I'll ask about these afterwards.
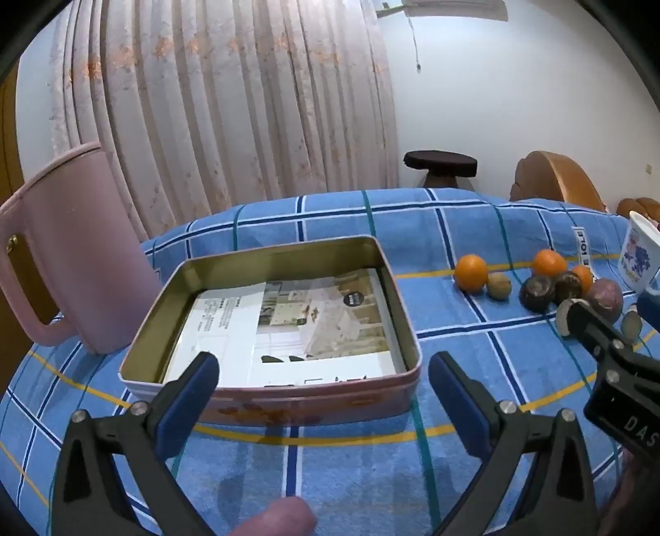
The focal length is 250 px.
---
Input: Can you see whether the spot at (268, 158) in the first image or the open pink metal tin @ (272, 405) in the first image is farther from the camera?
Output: spot at (268, 158) in the first image
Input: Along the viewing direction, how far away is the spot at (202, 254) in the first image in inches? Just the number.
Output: 11
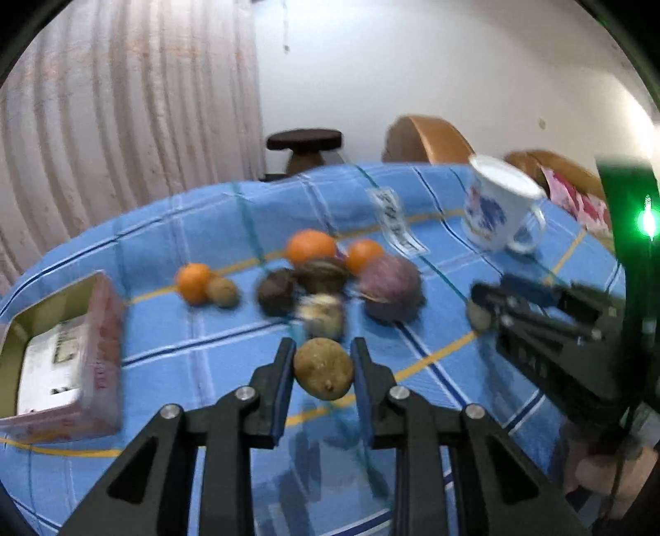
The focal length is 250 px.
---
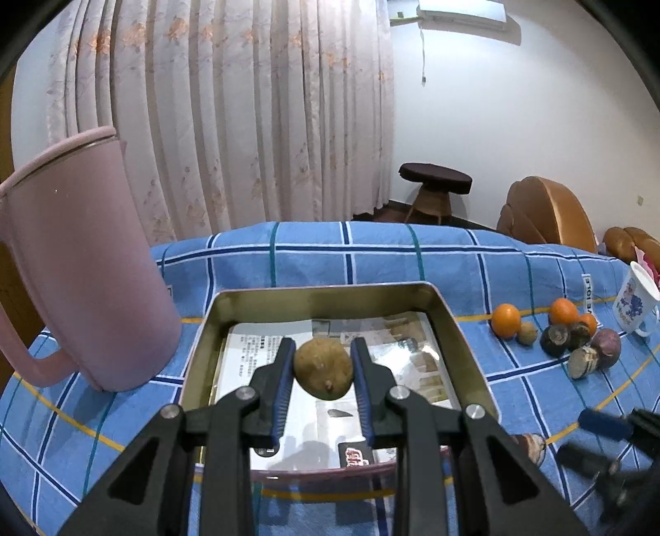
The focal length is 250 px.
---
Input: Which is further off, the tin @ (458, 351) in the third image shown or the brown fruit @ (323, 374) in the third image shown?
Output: tin
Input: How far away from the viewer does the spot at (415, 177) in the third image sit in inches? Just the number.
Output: 67
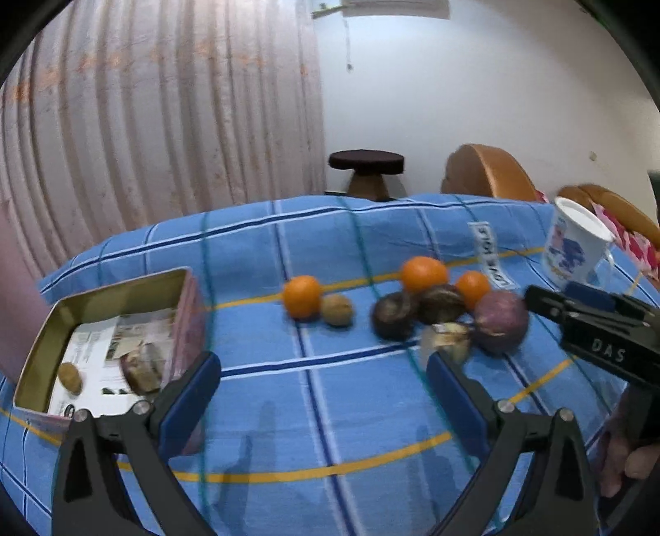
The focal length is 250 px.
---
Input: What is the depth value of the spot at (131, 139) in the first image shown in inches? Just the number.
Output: 22
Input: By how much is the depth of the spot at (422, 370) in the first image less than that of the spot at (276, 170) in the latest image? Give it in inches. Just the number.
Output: 59
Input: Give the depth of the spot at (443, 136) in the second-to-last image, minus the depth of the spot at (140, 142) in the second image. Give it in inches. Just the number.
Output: 40
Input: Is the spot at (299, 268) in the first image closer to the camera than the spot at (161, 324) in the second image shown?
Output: No.
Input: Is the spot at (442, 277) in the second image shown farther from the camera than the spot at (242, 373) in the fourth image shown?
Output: Yes.
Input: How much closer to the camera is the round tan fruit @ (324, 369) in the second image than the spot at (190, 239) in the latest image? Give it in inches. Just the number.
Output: 6
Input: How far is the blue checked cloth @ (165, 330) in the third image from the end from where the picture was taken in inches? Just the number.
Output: 7
